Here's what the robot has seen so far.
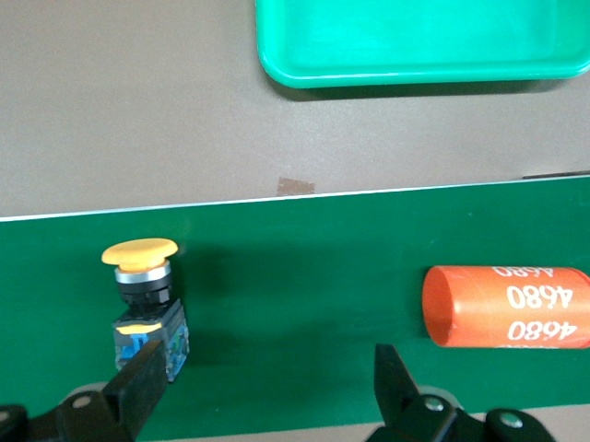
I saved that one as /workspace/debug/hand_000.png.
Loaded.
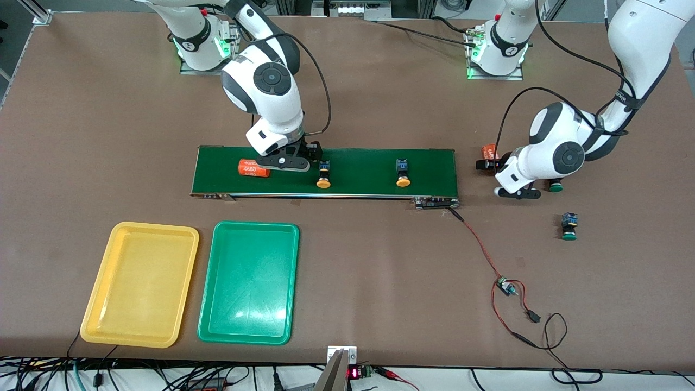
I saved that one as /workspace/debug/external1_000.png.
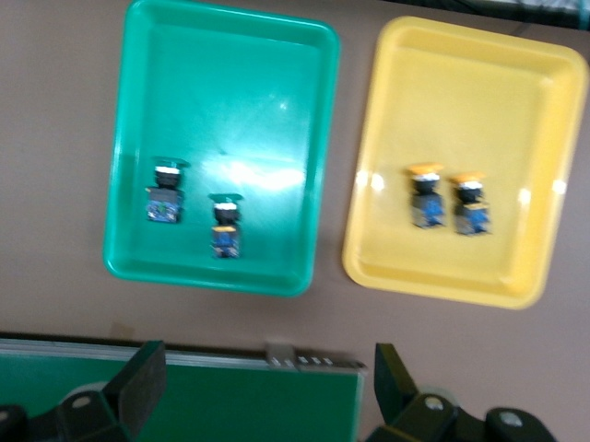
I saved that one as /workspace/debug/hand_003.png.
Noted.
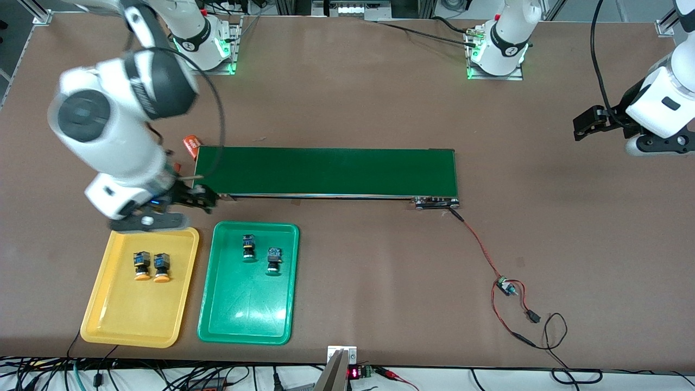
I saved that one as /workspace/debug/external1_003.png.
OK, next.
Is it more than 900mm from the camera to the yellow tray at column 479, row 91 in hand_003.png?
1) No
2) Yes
1
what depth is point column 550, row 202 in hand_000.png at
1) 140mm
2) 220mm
2
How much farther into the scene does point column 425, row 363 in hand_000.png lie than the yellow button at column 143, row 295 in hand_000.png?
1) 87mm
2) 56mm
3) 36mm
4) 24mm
3
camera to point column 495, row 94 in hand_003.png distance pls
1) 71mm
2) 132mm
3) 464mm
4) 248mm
3
